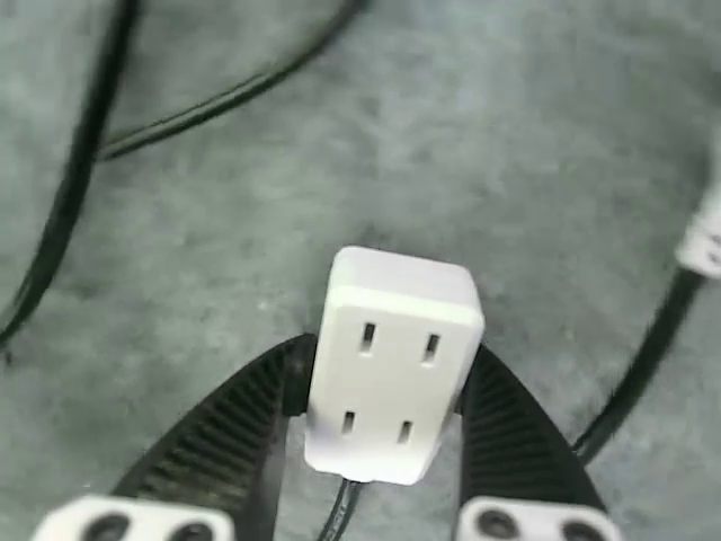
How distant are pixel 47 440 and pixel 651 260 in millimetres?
173

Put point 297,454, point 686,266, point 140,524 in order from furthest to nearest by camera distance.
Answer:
point 297,454 → point 686,266 → point 140,524

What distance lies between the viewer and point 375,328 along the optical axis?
0.10 m

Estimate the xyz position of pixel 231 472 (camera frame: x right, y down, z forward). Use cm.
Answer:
(-2.1, 3.4, 8.5)

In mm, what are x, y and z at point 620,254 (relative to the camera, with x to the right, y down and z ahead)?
(64, -3, 124)

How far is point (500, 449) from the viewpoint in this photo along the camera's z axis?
0.09 meters

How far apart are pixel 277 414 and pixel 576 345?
0.08 metres

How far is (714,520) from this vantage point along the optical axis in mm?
149

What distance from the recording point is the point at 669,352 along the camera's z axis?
0.424 feet

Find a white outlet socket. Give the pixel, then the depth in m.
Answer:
(394, 327), 0.103 m

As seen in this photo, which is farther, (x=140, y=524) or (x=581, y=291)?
(x=581, y=291)

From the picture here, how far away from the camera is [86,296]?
13.9cm

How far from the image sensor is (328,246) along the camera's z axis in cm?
13.3

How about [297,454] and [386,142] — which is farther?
[297,454]

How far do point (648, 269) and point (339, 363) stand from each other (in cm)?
7.9

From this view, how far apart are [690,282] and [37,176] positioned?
0.16m

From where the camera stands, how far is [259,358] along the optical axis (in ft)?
0.38

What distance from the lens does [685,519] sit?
14.9 cm
